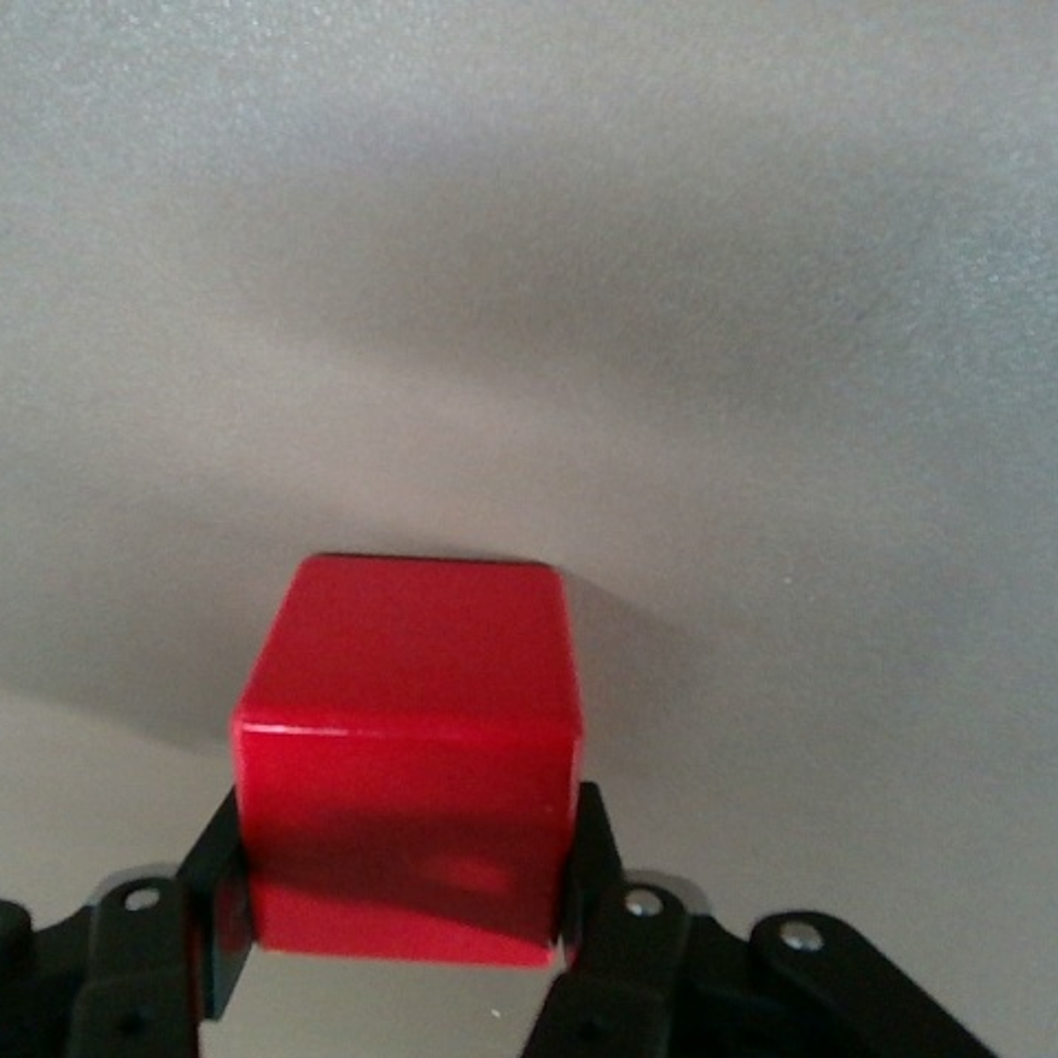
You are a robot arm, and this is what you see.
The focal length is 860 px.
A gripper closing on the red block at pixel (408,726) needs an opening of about 1.9 inches.
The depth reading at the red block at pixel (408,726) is 4.8 inches.
